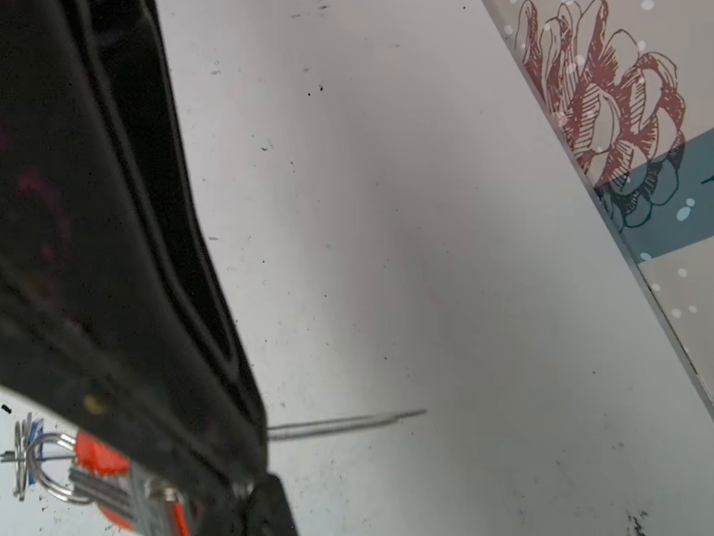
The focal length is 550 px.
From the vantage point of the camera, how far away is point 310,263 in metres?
0.491

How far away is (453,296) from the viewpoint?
54.7 cm

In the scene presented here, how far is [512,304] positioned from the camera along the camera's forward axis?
1.883ft

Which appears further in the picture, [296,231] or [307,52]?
[307,52]

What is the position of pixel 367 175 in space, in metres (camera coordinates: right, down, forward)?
(0.008, -0.086, 0.542)

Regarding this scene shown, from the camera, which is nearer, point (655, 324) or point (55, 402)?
point (55, 402)

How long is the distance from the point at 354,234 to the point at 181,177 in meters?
0.433

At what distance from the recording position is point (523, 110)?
2.153ft

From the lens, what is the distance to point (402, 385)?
50.1cm

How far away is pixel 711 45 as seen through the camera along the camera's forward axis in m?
0.564

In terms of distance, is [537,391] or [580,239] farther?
[580,239]

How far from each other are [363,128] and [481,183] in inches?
5.35

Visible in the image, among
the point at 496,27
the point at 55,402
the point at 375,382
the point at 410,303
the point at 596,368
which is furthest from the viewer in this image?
the point at 496,27

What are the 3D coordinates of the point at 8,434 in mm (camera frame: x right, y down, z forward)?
(-242, 109, 358)

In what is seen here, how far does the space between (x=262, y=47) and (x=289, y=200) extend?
15.7 cm

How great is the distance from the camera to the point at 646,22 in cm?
59.8

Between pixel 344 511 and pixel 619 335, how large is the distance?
0.334 m

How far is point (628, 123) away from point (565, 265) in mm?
166

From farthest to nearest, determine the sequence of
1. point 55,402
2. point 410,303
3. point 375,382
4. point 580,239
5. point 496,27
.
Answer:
point 496,27, point 580,239, point 410,303, point 375,382, point 55,402

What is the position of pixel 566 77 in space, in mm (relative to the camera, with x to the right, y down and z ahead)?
(237, -212, 679)

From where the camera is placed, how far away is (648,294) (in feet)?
2.170

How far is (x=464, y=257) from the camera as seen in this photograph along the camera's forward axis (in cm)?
56.5
